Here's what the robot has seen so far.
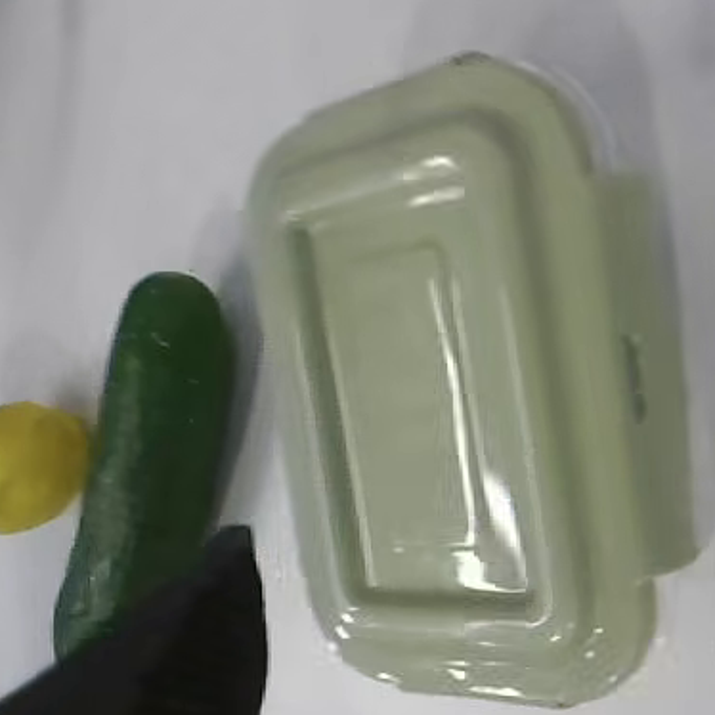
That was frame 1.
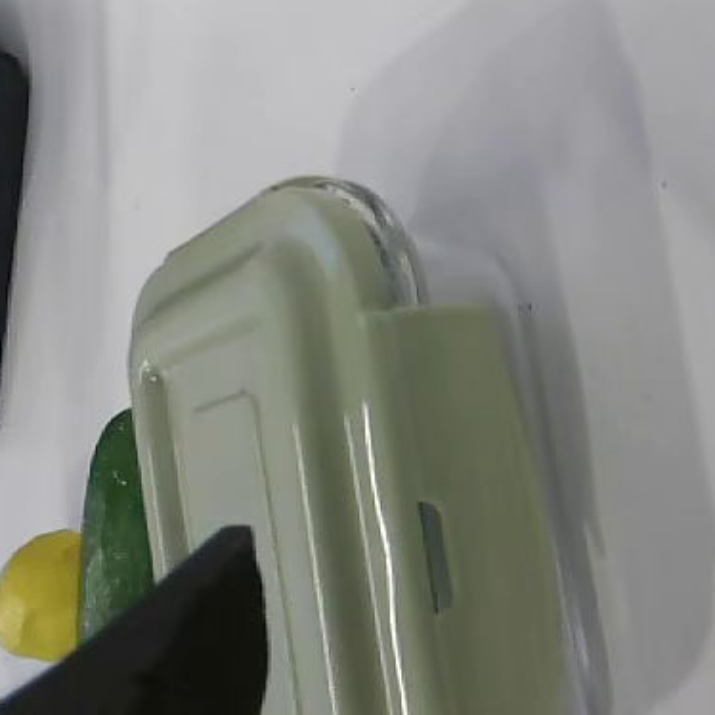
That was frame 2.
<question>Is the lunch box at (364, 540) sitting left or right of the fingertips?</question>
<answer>left</answer>
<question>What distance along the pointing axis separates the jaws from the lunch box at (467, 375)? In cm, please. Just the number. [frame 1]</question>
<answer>10.0</answer>
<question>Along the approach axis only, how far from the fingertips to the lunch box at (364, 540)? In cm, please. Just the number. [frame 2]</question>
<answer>4.8</answer>
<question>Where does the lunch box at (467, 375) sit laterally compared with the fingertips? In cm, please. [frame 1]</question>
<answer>left 0.4</answer>
